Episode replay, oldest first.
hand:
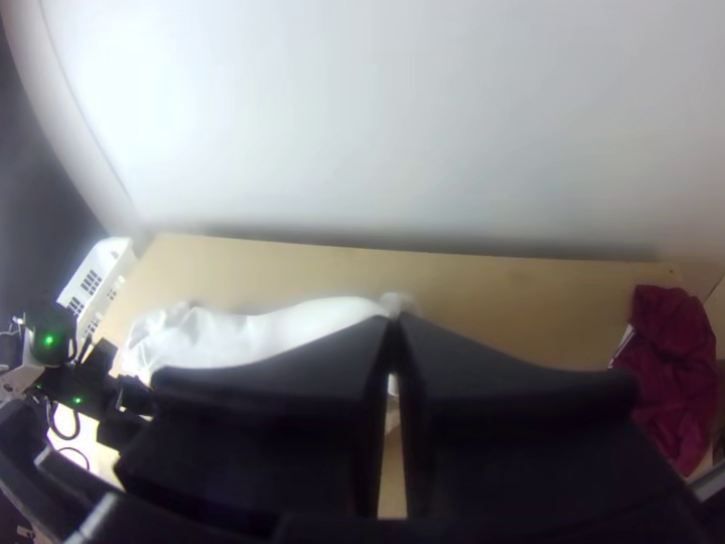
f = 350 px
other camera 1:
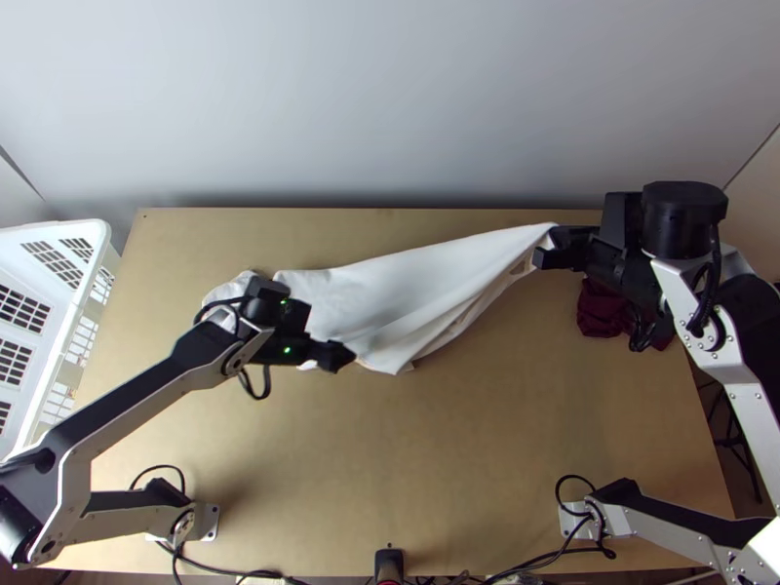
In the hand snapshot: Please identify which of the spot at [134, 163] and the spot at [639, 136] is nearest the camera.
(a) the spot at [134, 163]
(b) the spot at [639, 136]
(b) the spot at [639, 136]
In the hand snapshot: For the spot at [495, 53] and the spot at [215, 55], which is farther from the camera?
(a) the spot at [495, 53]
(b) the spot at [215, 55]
(b) the spot at [215, 55]
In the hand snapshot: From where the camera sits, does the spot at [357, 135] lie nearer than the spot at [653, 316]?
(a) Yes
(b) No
(b) No
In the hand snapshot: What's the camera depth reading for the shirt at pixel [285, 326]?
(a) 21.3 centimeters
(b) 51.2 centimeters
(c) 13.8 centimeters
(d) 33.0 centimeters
(b) 51.2 centimeters
